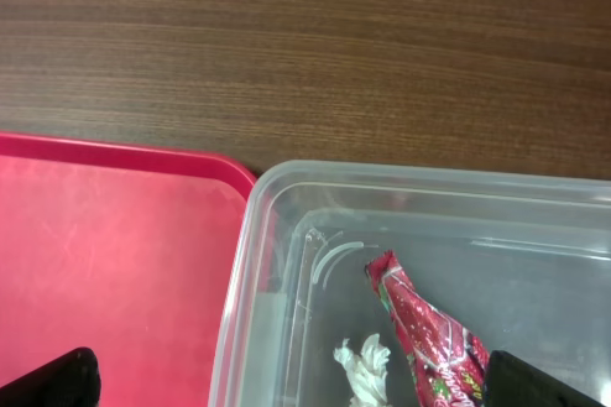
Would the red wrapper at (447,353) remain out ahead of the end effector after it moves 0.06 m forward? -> Yes.
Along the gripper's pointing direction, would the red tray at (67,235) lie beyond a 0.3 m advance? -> No.
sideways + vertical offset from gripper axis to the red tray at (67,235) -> Left by 0.155 m and down by 0.052 m.
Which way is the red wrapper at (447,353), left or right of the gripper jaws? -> Right.
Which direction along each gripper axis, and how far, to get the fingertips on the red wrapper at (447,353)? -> Right by 0.083 m, down by 0.081 m and forward by 0.093 m.
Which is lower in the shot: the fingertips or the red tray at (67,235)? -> The fingertips.
